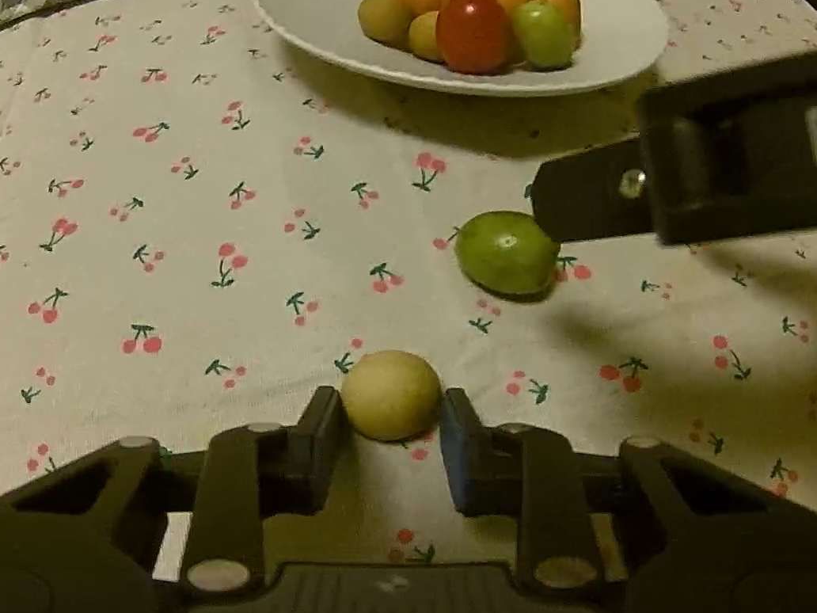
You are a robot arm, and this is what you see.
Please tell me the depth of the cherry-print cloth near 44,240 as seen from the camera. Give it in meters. Approx. 0.208 meters
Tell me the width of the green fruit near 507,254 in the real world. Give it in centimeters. Approx. 3.4 centimeters
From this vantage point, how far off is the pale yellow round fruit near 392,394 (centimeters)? Approx. 15.4 centimeters
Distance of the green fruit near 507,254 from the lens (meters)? Approx. 0.186 meters
